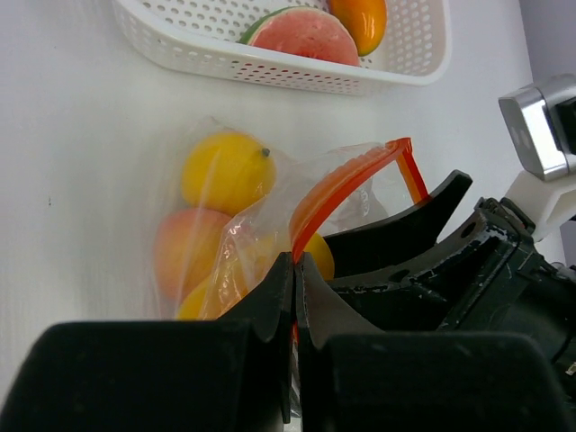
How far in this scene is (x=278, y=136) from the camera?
0.357 meters

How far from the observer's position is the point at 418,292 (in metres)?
0.144

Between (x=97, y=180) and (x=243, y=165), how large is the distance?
116 millimetres

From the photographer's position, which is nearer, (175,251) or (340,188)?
(340,188)

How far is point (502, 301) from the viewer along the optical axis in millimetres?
130

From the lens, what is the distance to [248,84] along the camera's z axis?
348 mm

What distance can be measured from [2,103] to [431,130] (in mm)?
460

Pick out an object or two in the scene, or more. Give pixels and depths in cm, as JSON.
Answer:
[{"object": "melon slice", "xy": [296, 35], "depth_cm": 33.9}]

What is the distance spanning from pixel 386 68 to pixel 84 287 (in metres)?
0.399

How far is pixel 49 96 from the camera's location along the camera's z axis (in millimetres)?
264

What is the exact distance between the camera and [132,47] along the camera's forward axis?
0.978ft

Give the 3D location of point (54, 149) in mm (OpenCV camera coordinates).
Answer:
(-179, -50, 261)

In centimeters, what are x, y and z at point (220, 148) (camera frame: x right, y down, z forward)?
(-5.4, -5.1, 26.3)

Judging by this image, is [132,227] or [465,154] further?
[465,154]

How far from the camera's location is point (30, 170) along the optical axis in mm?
252

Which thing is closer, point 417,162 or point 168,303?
point 168,303

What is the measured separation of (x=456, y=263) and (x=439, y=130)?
1.320ft

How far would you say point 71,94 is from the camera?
0.271 m
